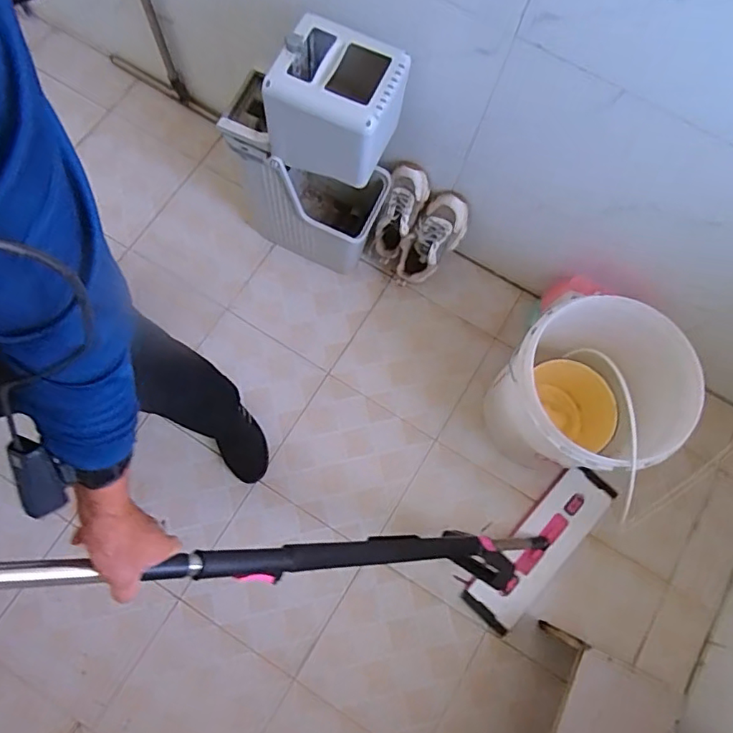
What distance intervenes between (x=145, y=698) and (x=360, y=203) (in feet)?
4.106

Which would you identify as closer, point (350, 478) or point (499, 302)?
point (350, 478)

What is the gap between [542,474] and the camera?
1280 millimetres

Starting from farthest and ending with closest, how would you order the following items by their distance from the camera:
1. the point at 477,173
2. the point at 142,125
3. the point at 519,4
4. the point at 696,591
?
the point at 142,125 → the point at 696,591 → the point at 477,173 → the point at 519,4

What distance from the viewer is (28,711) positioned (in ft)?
3.597

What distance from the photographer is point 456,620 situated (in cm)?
119.0

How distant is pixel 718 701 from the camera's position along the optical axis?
1.161 m

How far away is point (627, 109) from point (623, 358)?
1.381ft

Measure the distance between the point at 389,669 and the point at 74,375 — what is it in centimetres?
104.1

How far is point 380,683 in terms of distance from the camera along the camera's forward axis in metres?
1.153

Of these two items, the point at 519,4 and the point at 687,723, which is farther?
the point at 687,723

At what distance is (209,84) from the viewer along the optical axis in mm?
1355

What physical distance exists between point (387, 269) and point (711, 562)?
1019 mm

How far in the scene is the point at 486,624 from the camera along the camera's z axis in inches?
46.83

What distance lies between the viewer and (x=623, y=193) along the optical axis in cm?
97.7

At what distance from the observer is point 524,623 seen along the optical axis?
3.902 ft

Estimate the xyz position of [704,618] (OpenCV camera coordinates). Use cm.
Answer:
(74.5, 55.8, 122.6)

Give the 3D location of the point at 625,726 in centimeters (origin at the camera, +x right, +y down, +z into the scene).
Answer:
(46.7, 65.4, 99.8)

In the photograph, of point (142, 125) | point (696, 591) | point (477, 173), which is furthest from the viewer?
point (142, 125)

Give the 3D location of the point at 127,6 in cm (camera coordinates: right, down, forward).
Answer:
(-55.7, -83.5, 123.9)

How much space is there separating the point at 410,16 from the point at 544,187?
389mm

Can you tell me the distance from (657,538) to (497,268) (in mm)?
735

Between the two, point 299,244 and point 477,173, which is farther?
point 299,244
